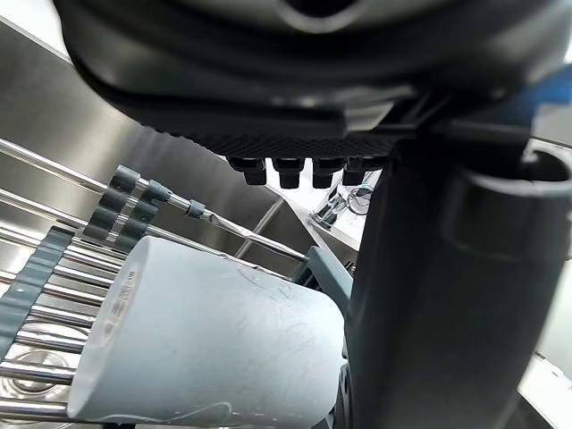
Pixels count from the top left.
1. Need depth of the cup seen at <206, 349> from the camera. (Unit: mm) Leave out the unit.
116
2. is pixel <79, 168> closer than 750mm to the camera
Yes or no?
yes
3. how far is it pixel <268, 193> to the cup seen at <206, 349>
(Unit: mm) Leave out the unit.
341
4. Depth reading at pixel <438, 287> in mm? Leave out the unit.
50
